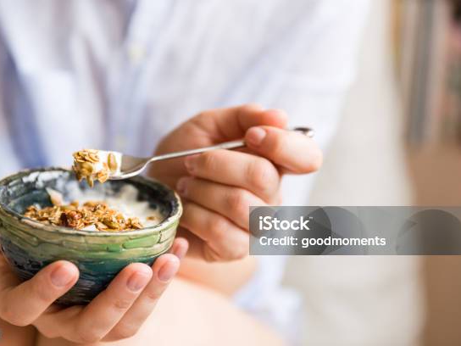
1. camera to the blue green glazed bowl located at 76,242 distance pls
48.6 centimetres.
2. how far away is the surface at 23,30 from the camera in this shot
77.0 centimetres.
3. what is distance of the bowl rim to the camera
48.5 centimetres.
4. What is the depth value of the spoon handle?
59.8 centimetres.
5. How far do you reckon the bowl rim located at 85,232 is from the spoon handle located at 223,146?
14.6 centimetres.
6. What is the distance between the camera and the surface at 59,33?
78.2 centimetres.
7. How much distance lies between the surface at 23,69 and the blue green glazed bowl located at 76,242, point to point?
31.5 centimetres.
